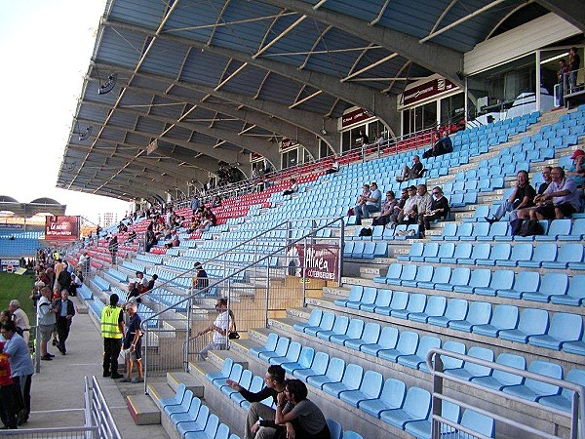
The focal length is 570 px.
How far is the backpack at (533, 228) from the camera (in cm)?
745.3
